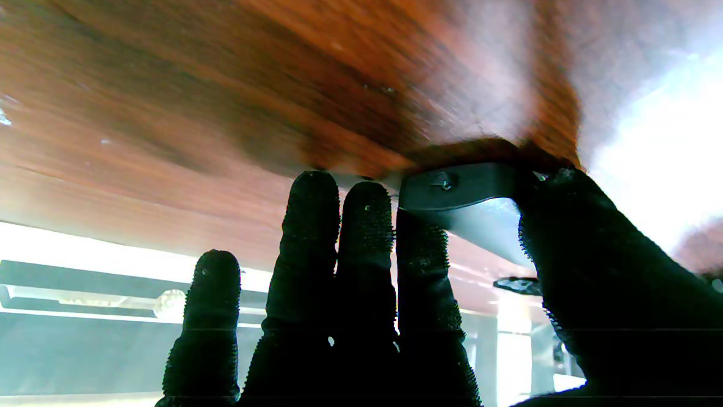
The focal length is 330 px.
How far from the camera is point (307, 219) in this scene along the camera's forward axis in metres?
0.10

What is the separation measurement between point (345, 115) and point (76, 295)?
45.2 cm

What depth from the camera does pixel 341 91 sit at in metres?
0.07

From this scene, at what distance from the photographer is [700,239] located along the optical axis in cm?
13.7

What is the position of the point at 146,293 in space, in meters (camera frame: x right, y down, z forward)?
(-0.274, 0.114, 0.415)

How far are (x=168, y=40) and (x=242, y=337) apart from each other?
0.50 meters

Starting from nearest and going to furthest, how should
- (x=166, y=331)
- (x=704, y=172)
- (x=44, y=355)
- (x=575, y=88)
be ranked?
(x=575, y=88) → (x=704, y=172) → (x=44, y=355) → (x=166, y=331)

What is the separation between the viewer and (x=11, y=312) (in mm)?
335

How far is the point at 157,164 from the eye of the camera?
5.11 inches

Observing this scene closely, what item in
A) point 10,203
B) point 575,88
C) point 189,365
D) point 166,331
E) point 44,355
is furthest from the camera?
point 166,331

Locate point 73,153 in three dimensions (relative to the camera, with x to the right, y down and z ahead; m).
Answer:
(-0.115, -0.020, 0.129)

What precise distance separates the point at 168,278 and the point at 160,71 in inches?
17.15

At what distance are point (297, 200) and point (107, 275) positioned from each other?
41.6 centimetres

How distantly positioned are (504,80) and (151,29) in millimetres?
68

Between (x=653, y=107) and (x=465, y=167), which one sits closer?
(x=653, y=107)

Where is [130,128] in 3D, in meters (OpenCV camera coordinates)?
(-0.072, -0.023, 0.102)

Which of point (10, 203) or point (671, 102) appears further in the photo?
point (10, 203)

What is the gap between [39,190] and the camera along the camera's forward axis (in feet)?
0.64

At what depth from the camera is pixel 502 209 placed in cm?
8.9

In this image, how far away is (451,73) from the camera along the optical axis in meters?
0.07

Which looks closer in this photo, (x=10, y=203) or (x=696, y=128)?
(x=696, y=128)

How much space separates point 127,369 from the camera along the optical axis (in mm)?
390

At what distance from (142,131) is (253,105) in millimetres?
47
